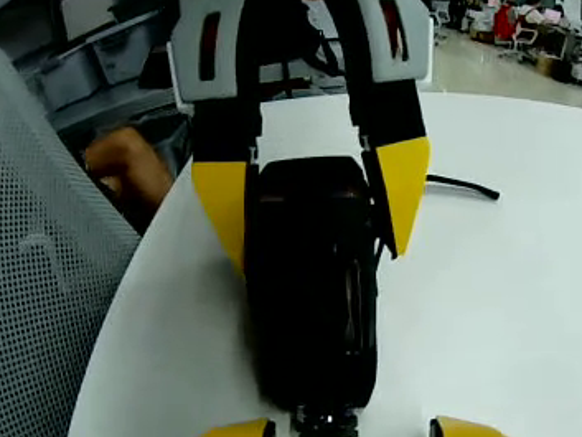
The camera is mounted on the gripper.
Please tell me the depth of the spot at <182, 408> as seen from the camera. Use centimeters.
14.5
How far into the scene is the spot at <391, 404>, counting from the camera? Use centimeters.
13.1
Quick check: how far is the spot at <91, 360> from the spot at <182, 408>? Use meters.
0.074
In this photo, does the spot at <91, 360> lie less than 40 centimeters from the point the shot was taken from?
yes
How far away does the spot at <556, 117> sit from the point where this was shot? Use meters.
0.370
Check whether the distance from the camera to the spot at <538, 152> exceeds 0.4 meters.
no
